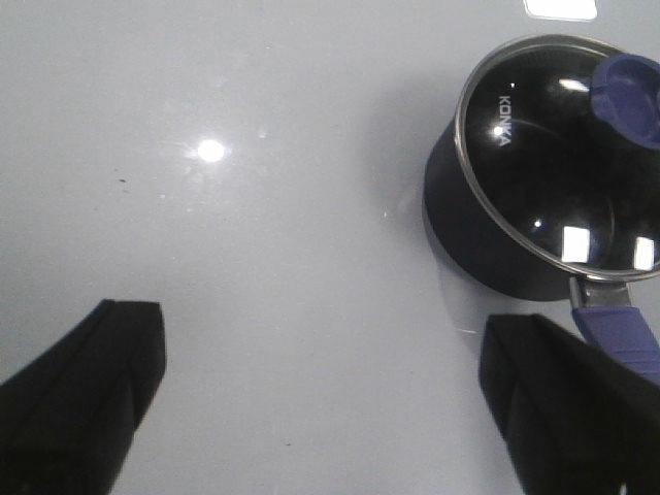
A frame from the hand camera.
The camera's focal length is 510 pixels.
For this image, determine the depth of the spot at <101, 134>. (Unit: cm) 37.0
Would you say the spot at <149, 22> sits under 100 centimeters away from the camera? yep
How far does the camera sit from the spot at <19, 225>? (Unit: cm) 33.9
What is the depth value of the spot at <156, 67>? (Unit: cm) 39.7
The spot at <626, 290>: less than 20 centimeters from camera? nope
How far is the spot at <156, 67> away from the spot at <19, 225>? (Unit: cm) 15.3
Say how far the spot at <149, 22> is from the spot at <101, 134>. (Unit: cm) 10.7
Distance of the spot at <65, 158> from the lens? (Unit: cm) 36.0
